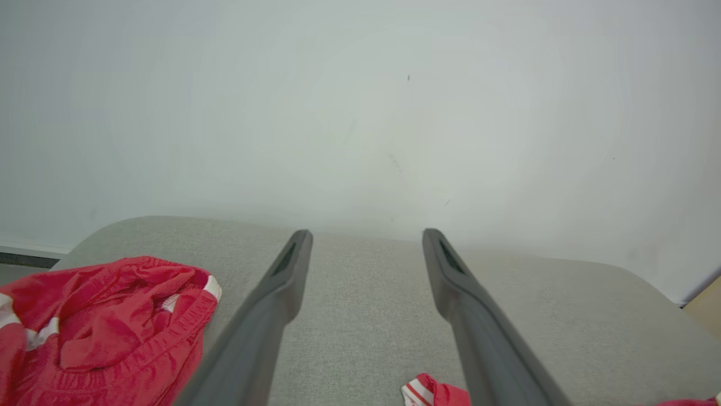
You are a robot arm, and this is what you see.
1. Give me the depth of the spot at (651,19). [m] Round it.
0.50 m from the camera.
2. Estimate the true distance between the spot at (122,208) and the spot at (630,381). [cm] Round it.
Best guess: 91 cm.
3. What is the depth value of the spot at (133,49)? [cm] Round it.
Estimated at 43 cm.
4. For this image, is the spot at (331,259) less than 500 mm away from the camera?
Yep.
